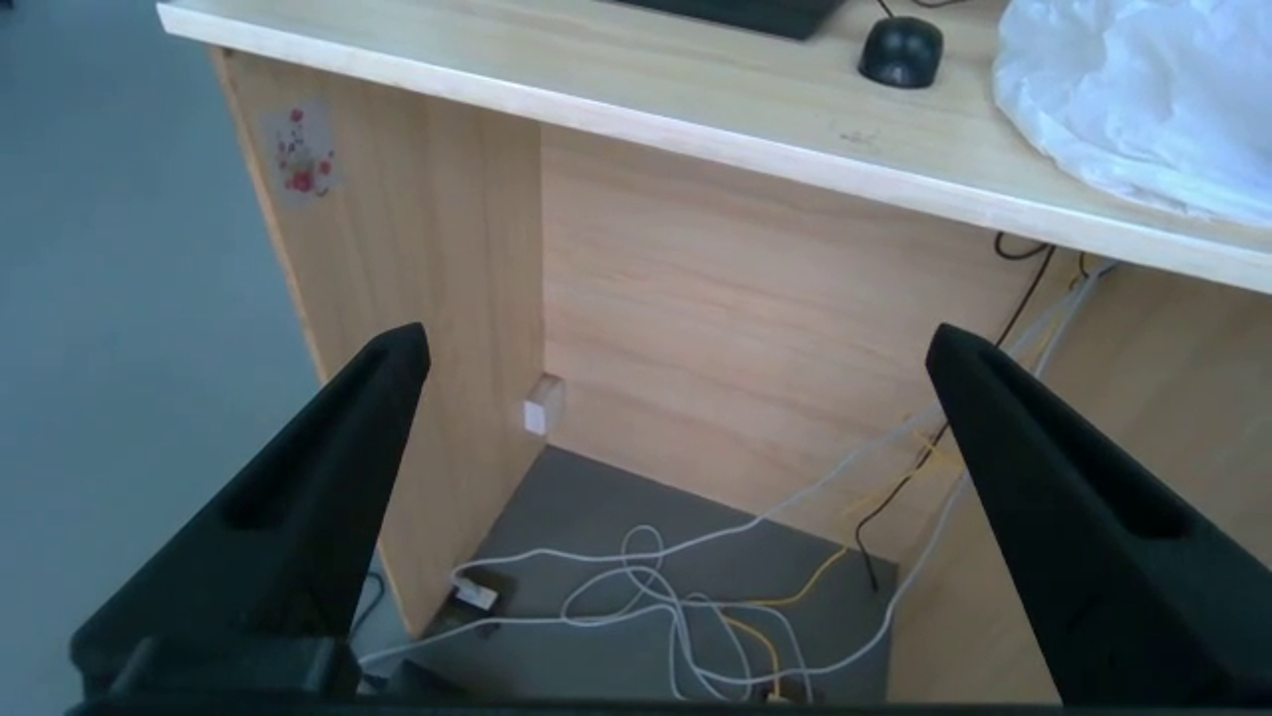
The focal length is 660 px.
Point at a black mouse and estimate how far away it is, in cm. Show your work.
Position in the image: (903, 48)
Edges: (865, 42), (938, 60)
Apparent size = sqrt((938 - 865)**2 + (60 - 42)**2) = 75 px
Physical size ~ 5.0 cm
Distance from the camera = focal length * physical size / apparent size = 660 * 5.0 / 75 = 44.0 cm
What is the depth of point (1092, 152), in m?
0.342
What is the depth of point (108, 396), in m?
1.395
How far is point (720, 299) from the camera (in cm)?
97.2
